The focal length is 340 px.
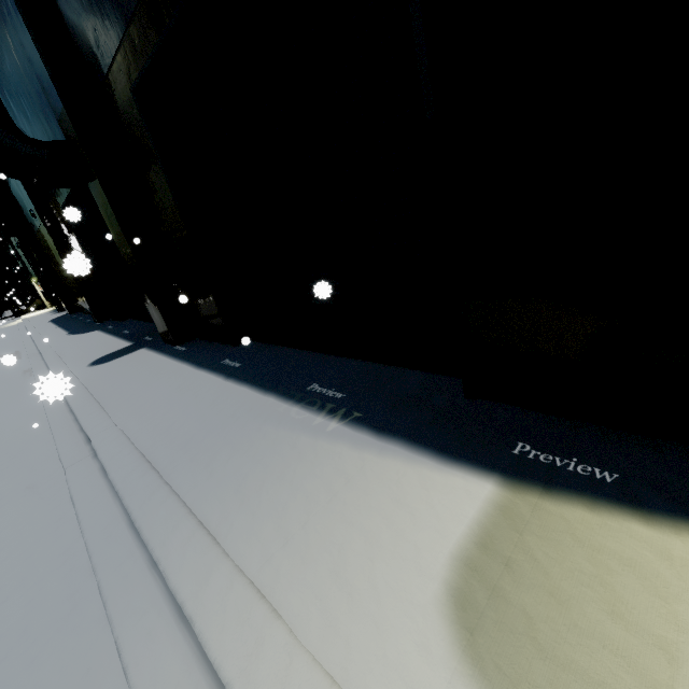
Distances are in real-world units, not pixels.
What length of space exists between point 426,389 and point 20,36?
9.52 meters

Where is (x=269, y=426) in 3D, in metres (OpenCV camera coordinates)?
(-0.83, 0.92, 3.84)

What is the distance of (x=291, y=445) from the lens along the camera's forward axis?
135 inches

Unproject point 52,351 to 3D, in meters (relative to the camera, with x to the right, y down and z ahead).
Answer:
(-9.75, 0.23, 11.49)

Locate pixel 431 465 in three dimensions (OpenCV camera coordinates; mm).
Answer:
(688, 961, 2734)

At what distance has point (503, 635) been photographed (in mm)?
1640

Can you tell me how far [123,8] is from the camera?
15.1 ft

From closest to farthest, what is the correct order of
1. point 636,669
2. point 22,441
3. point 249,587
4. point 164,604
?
point 636,669 < point 249,587 < point 164,604 < point 22,441

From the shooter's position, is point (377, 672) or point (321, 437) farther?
point (321, 437)

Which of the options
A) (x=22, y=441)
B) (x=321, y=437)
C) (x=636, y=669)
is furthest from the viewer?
(x=22, y=441)

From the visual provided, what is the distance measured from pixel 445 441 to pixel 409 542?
97 centimetres

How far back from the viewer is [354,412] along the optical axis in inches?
145

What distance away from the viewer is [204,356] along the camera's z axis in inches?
270

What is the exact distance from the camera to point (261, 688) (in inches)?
65.1

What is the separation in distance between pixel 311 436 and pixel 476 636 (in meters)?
2.13

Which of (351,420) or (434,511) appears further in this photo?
(351,420)

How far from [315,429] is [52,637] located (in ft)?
8.07

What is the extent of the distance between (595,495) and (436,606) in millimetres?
1217

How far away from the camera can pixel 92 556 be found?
3000 millimetres

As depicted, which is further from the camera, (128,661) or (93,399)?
(93,399)

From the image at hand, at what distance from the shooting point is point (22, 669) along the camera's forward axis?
2.34 metres

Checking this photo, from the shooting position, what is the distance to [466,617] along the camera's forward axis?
1743 millimetres

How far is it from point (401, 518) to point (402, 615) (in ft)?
1.96
